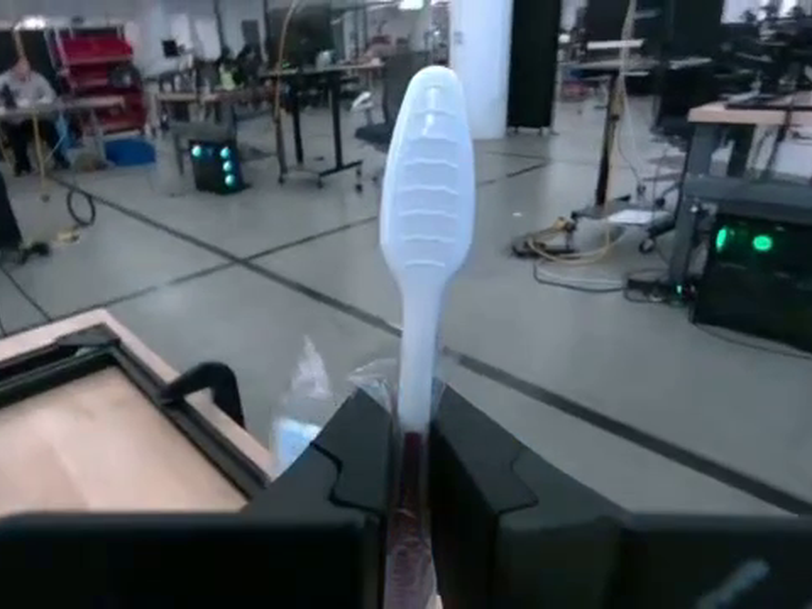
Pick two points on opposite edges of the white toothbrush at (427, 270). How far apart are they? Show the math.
Actual size ≈ 5.8 cm
Endpoints: (427, 68), (427, 423)
Apparent size = 423 - 68 = 355 px
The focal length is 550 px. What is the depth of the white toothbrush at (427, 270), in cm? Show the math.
Depth = focal length * actual size / apparent size = 550 * 5.8 / 355 = 9.0 cm
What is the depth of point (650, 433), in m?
1.723
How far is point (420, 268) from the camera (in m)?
0.090
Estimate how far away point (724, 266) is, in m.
2.278
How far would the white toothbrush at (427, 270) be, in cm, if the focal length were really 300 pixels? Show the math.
Depth = focal length * actual size / apparent size = 300 * 5.8 / 355 = 4.9 cm
